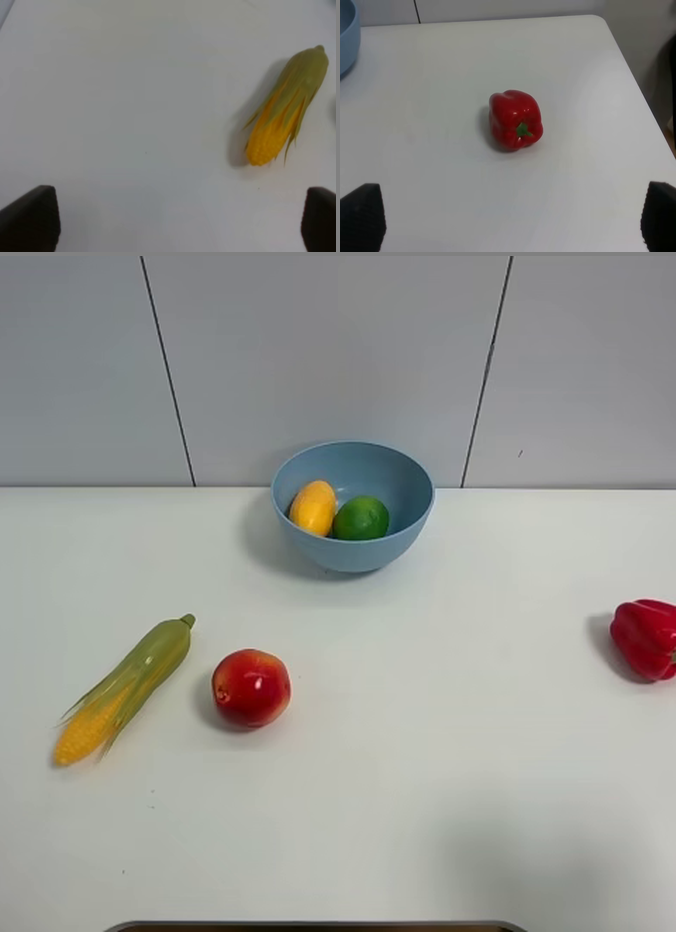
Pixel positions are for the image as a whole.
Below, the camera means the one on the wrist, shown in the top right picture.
The pepper at column 515, row 120 measures 0.072 meters across.
